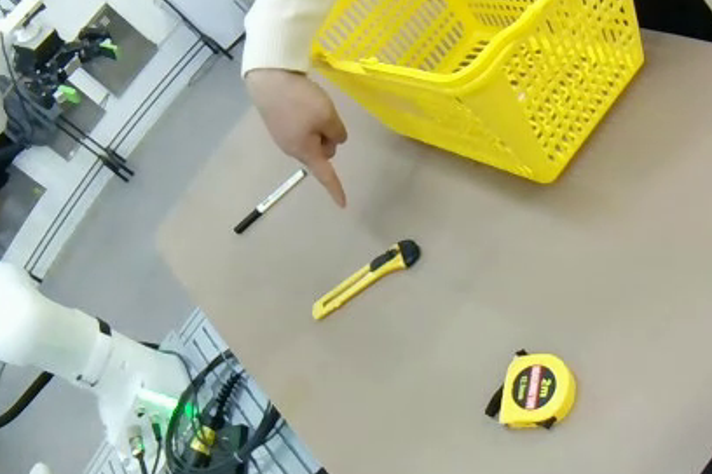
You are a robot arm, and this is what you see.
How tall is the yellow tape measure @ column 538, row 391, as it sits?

In this pose, the height of the yellow tape measure @ column 538, row 391 is 2.3 centimetres.

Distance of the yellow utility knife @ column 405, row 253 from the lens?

The yellow utility knife @ column 405, row 253 has a depth from the camera of 67.0 centimetres.

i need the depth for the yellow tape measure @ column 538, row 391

Measured from the camera, the yellow tape measure @ column 538, row 391 is 49.8 centimetres away.

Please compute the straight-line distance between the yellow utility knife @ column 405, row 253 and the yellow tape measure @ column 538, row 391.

Between the yellow utility knife @ column 405, row 253 and the yellow tape measure @ column 538, row 391, the distance is 24.4 centimetres.

